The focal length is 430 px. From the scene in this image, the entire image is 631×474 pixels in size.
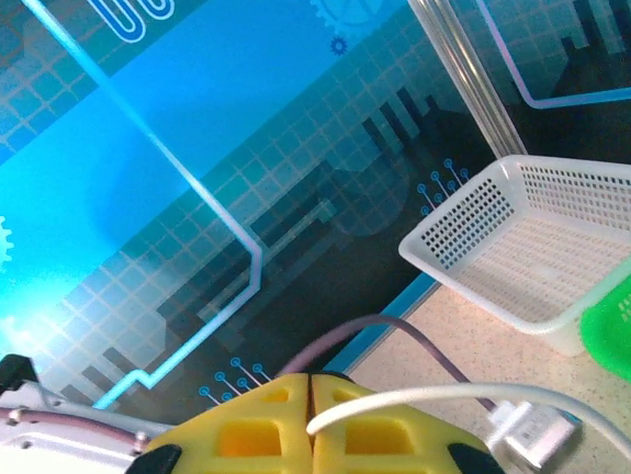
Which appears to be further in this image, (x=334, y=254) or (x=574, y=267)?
(x=334, y=254)

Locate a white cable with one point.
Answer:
(425, 393)

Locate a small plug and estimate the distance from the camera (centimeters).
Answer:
(530, 432), 25.3 centimeters

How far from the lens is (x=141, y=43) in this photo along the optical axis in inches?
23.97

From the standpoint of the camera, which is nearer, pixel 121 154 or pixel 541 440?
pixel 541 440

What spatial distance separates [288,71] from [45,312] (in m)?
0.53

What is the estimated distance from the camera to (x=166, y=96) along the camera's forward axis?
0.63 meters

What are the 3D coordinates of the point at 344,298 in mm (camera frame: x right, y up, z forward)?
(53, -115, 802)

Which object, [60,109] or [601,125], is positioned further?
[601,125]

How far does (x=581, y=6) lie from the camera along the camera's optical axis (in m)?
0.56

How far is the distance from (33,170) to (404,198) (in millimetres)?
603

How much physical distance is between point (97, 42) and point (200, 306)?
16.64 inches

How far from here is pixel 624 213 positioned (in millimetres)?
582

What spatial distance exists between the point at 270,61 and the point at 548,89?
0.45 meters

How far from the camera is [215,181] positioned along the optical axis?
0.68 meters

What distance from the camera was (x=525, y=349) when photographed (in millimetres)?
566

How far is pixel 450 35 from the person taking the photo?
2.469 feet

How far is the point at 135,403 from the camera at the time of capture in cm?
70.3

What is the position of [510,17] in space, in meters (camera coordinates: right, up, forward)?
(0.298, 0.336, 0.656)
